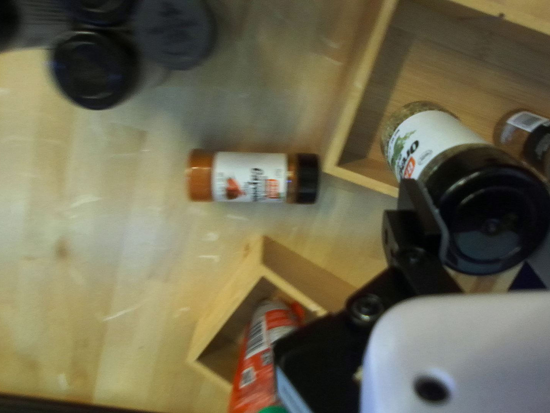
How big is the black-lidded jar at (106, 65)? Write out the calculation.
Physical size ≈ 4.8 cm
Edge pixels: (74, 102), (129, 39)
Size in pixels = √((129 − 74)² + (102 − 39)²) = 84 px
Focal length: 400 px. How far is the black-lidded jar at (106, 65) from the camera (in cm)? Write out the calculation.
Depth = focal length × physical size / size in pixels = 400 × 4.8 / 84 = 22.9 cm
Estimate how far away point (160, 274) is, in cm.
40.1
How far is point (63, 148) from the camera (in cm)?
34.4
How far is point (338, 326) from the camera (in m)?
0.109
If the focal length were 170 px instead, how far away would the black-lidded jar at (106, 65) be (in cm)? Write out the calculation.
Depth = focal length × physical size / size in pixels = 170 × 4.8 / 84 = 9.7 cm
